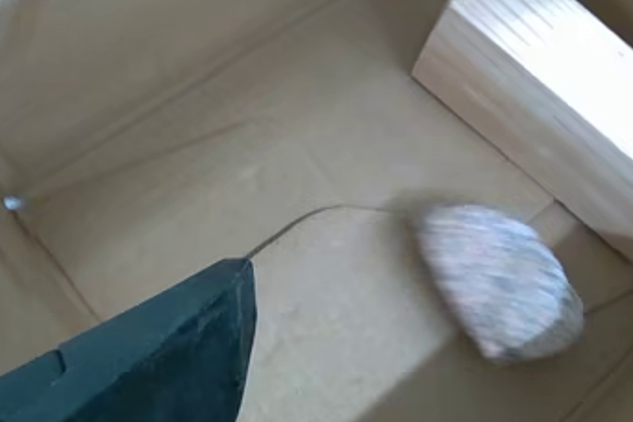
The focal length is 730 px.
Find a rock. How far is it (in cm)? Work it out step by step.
Pixel: (506, 289)
Opposite edges: (460, 205), (543, 356)
Apparent size = sqrt((543 - 460)^2 + (356 - 205)^2) = 172 px
Actual size: about 6.3 cm
Depth = focal length * actual size / apparent size = 730 * 6.3 / 172 = 26.7 cm
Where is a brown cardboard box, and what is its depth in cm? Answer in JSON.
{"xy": [189, 99], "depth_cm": 28.4}
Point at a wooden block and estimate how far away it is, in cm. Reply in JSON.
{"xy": [519, 58], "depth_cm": 24.9}
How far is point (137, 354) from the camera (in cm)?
7.3
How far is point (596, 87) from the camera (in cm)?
25.1
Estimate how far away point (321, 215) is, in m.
0.281
